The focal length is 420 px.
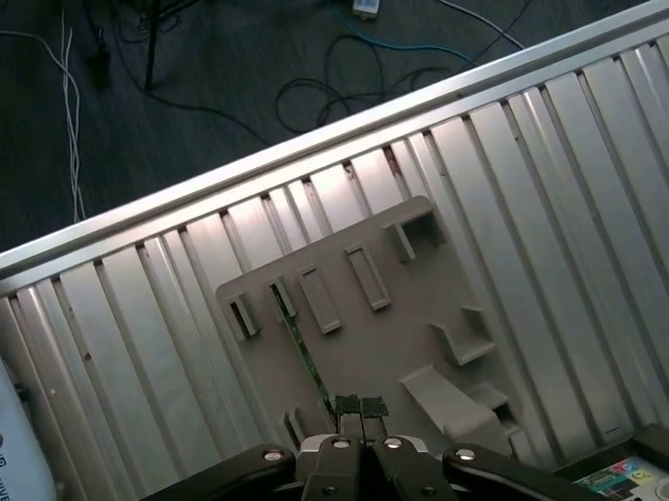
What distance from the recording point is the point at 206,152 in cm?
119.6

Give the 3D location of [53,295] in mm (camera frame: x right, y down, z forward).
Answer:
(-248, 35, 364)

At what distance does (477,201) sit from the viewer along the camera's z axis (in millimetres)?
380

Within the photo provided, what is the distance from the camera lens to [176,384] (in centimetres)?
36.2

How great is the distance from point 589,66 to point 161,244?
0.433 metres

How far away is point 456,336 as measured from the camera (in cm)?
36.5

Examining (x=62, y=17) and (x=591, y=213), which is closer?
(x=591, y=213)

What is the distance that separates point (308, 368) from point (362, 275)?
0.091 meters

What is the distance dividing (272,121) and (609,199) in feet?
3.260

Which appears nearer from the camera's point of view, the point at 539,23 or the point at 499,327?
the point at 499,327

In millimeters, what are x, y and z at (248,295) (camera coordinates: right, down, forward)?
(-73, 34, 361)

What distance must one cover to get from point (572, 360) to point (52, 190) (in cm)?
133.6

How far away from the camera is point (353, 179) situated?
1.248 ft

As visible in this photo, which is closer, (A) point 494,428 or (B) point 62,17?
(A) point 494,428

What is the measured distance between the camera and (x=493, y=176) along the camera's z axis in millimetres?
383

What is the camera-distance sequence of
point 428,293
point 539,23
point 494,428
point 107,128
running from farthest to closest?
1. point 539,23
2. point 107,128
3. point 428,293
4. point 494,428

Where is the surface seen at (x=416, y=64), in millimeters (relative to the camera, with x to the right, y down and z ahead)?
(252, -580, 1239)

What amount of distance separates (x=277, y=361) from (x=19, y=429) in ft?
0.678

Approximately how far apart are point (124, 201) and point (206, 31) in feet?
1.826

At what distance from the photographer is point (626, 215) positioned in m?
0.383

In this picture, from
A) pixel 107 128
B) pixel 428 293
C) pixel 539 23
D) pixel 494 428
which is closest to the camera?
pixel 494 428

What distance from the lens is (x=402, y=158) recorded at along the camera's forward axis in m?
0.379

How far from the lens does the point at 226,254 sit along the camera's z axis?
0.370 m
